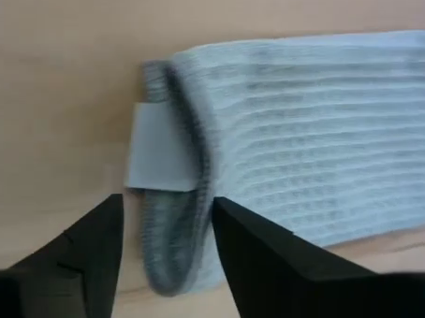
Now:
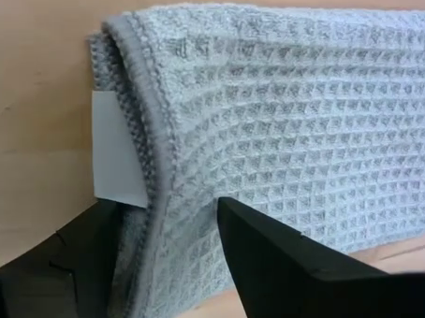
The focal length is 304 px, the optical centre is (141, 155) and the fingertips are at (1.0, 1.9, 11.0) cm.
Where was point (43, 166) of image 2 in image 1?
[98, 155]
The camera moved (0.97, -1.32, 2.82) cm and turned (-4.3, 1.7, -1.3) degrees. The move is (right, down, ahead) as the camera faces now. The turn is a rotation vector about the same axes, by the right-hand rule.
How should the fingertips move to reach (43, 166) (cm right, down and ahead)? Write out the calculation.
In image 1: (98, 155)
Lens distortion: small
With the camera's turn undone = (98, 155) rotated by (4.3, -1.7, 1.3) degrees = (89, 131)
Disparity in x = 89 − 43 = 46 px
Pixels from centre = 89 − 141 = -52 px
Depth = (focal length × move right − pixels from centre × move ahead) ÷ disparity = (304 × 0.97 − (-52) × 2.82) ÷ 46 = (294.88 − (-146.64)) ÷ 46 = 441.52 ÷ 46 = 9.6 cm
Right of the camera = (x − centre x) × depth ÷ focal length = (43 − 141) × 9.6 ÷ 304 = -3.1 cm
Down from the camera = (y − centre y) × depth ÷ focal length = (166 − 155) × 9.6 ÷ 304 = 0.3 cm
Offset = (right, down, depth) − fingertips = (-3.1, 0.3, 9.6) − (1.0, 1.9, 11.0) = (-4.1, -1.6, -1.4) cm
Would closing now pinch that exact spot? no
